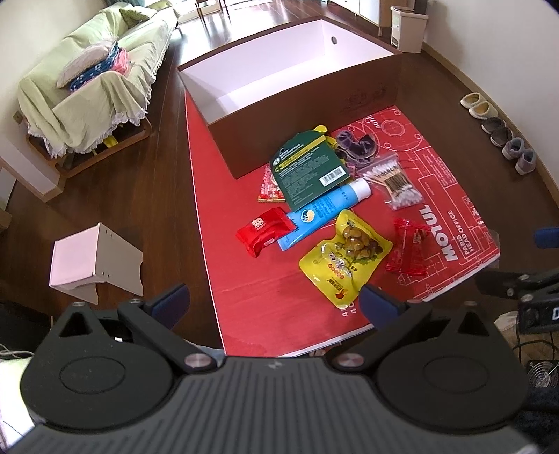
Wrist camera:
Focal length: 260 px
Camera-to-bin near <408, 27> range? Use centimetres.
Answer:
Roughly 142.5 cm.
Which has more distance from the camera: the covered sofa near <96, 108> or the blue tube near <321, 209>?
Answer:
The covered sofa.
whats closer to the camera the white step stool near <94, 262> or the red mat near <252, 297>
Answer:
The red mat.
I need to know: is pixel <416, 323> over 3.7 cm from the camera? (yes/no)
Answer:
Yes.
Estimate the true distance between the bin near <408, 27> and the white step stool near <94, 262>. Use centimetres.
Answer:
Roughly 250.0 cm.
